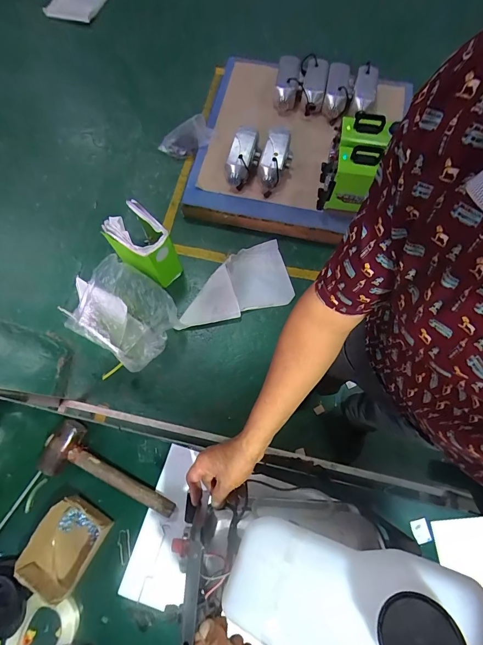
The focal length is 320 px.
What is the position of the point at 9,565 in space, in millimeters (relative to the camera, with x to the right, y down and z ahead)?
(-415, 435, 571)

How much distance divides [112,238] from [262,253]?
0.701 m

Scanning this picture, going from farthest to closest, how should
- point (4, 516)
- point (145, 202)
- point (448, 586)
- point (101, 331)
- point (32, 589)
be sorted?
point (145, 202) → point (101, 331) → point (4, 516) → point (32, 589) → point (448, 586)

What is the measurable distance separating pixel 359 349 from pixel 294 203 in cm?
126.2

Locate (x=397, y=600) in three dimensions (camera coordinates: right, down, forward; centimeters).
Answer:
(14.0, 25.0, 28.8)

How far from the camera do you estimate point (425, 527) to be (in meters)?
0.609

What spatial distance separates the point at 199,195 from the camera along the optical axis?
158.5 centimetres

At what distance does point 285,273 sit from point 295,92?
3.550ft

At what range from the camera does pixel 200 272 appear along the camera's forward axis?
1.629 m

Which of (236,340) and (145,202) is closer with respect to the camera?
(236,340)

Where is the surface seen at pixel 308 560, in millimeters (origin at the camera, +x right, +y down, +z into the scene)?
(78, 275, 369)

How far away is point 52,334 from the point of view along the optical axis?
4.902 ft

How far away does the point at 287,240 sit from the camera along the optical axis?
5.346 ft

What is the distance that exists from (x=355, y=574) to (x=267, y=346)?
45.13 inches

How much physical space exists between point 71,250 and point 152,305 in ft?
3.211

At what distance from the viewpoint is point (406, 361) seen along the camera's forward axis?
1.364 ft

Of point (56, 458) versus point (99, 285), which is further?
point (99, 285)

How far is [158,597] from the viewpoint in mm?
579

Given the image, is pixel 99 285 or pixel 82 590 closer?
pixel 82 590

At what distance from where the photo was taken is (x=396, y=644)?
0.265 metres

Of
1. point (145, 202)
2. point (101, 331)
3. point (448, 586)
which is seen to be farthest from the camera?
point (145, 202)

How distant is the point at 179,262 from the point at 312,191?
0.821 metres

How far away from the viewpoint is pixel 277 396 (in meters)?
0.462
